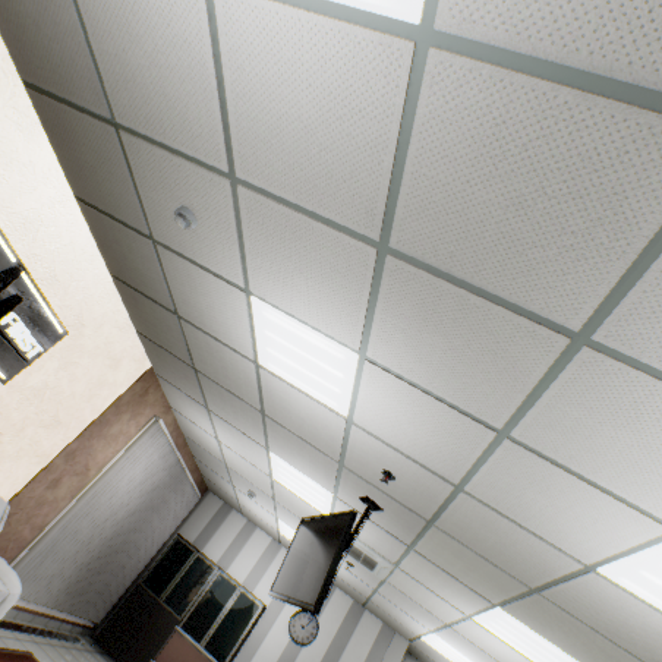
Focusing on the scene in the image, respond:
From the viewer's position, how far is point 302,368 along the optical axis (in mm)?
3849

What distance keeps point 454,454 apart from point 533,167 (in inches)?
89.0

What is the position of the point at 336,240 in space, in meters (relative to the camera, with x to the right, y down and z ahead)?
(0.02, -0.50, 2.58)

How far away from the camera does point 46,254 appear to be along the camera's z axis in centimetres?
413

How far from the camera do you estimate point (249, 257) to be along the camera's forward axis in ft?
10.4

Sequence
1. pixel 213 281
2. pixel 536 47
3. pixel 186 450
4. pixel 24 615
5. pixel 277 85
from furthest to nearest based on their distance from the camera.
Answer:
pixel 186 450 > pixel 24 615 > pixel 213 281 > pixel 277 85 > pixel 536 47

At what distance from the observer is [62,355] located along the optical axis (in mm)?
4867

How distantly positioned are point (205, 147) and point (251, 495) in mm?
6607

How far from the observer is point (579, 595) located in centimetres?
383

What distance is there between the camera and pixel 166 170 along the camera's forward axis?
9.88 ft

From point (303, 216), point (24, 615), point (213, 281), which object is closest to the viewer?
point (303, 216)

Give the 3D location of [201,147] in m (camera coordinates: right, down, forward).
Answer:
(-0.75, -1.07, 2.66)

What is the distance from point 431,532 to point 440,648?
463 cm

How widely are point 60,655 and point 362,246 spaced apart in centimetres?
752

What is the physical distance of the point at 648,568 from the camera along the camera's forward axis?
3.06 m

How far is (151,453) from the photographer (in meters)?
7.23

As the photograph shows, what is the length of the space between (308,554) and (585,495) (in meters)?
2.78

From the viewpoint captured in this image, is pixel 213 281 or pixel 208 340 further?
pixel 208 340

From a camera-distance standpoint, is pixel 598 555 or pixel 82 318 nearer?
pixel 598 555

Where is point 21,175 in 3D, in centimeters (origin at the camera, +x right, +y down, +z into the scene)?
(-247, -124, 360)

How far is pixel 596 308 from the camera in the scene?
2002 millimetres

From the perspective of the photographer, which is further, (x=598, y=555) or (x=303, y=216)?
(x=598, y=555)

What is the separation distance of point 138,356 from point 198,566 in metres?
5.20
